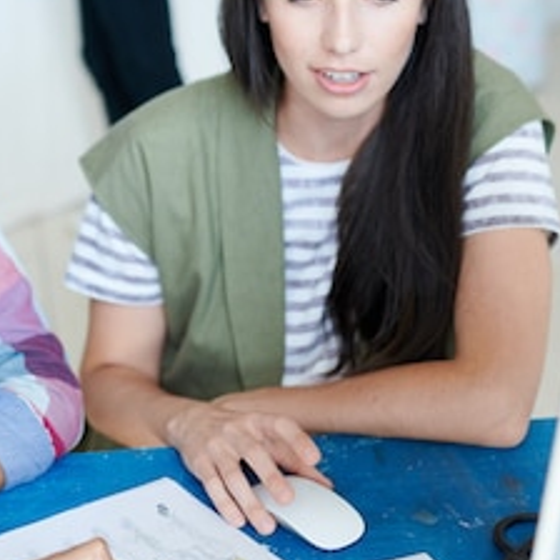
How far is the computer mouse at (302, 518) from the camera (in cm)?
108.9
